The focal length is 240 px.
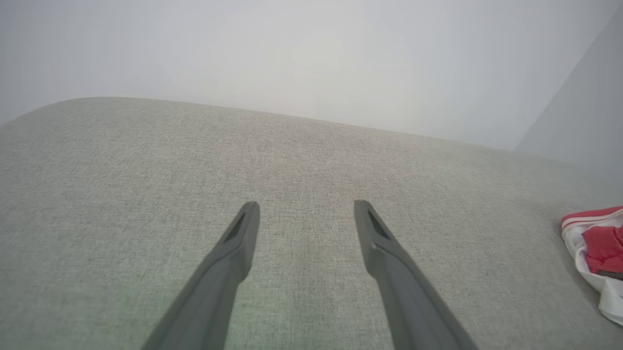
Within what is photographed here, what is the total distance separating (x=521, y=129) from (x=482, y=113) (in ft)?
0.50

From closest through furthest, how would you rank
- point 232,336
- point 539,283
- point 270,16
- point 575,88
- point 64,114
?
point 232,336 < point 539,283 < point 64,114 < point 270,16 < point 575,88

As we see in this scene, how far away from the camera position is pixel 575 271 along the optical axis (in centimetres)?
19.3

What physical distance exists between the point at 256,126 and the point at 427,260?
0.818 feet

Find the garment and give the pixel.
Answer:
(601, 243)

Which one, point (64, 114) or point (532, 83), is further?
point (532, 83)

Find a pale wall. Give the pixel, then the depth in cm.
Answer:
(312, 59), 48.5 cm

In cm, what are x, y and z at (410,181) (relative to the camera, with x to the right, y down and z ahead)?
(10.8, 1.6, 25.8)

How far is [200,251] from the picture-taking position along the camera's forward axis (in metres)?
0.16

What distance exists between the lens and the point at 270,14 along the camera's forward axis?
43.4 cm

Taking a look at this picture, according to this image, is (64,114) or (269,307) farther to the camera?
(64,114)

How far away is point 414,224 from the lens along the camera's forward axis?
20.5cm

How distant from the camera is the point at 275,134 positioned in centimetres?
30.6

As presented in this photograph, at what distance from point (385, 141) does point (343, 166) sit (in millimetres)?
120

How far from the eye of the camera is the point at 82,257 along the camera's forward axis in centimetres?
14.2

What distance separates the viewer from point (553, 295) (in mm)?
172

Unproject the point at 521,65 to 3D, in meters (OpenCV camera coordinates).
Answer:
(0.488, -0.234, 0.532)

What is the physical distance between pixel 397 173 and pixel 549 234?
159 mm

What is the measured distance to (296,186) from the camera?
0.724 ft
